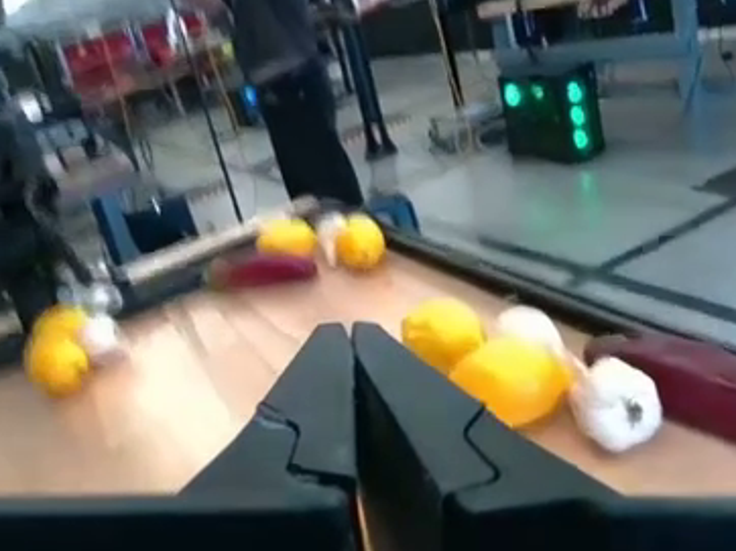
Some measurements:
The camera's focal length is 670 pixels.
What is the projected distance from the fingertips to the chili @ 712,389 along the approach direction?

approx. 197 mm

Which direction, left or right, aligns the end effector with the chili @ 712,389?

right

What's the tool-frame vertical offset between the gripper's line and the chili @ 712,389?

down: 133 mm

